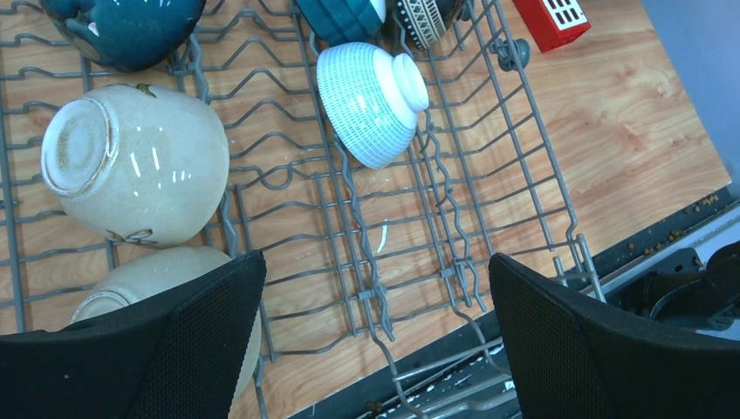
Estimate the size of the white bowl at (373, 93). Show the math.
Physical size ≈ 9.7 cm
Opposite edges: (349, 42), (401, 153)
Size in pixels = √((401 − 349)² + (153 − 42)²) = 123 px
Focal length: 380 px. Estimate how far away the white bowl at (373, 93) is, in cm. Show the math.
Distance = focal length × physical size / size in pixels = 380 × 9.7 / 123 = 30.0 cm
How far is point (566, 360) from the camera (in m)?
0.09
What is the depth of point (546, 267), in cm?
41.4
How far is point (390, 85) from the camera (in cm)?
29.0
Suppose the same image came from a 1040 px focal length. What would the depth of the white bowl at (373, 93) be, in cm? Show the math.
Distance = focal length × physical size / size in pixels = 1040 × 9.7 / 123 = 82.0 cm
